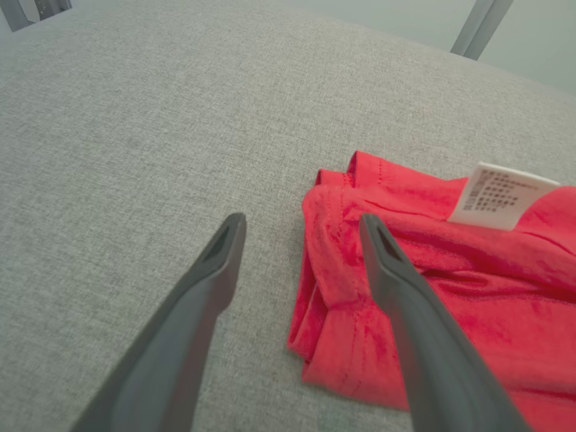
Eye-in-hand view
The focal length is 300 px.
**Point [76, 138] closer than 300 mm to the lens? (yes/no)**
Yes

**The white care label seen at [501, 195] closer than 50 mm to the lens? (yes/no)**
No

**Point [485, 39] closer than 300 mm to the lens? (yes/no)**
No

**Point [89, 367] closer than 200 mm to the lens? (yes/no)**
Yes

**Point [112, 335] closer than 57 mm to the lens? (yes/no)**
No

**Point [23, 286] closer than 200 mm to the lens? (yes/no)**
Yes

